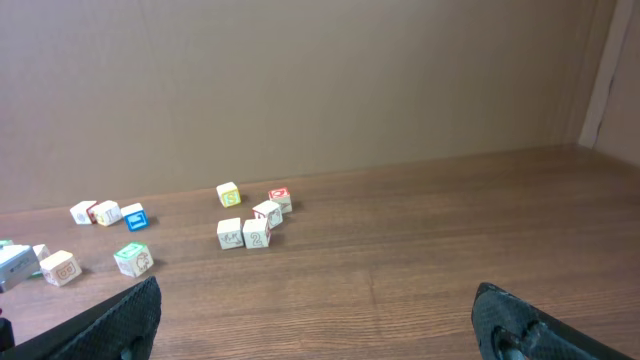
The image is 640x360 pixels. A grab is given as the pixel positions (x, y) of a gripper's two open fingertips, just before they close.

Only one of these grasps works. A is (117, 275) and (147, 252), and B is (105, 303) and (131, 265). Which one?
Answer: A

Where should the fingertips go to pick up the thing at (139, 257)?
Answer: [[117, 279], [154, 251]]

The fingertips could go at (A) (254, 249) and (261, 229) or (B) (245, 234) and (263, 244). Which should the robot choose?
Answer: A

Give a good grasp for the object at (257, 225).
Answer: [[250, 255], [280, 225]]

